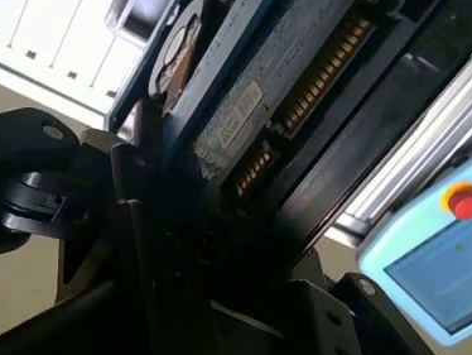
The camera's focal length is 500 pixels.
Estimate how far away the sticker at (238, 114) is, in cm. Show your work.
Real span ≈ 1.5 cm
Opposite edges: (220, 141), (258, 87)
Apparent span = √((258 − 220)² + (141 − 87)²) = 66 px
Depth = focal length × real span ÷ apparent span = 500 × 1.5 ÷ 66 = 11.4 cm
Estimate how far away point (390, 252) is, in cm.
52.4
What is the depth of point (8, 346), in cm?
6.9
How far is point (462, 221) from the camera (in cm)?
51.2
